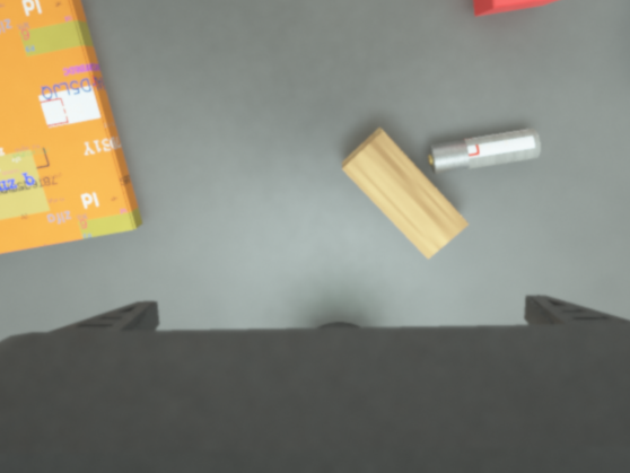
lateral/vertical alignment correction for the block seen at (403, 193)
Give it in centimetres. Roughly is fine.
3 to the right, then 1 up
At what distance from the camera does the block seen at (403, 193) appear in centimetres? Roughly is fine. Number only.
25
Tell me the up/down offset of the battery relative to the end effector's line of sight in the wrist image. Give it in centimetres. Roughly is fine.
3 up
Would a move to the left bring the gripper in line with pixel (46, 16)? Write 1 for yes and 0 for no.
1
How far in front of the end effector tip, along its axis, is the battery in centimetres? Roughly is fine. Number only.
11
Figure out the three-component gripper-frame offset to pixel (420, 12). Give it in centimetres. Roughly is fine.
4 to the right, then 9 up, then 12 forward
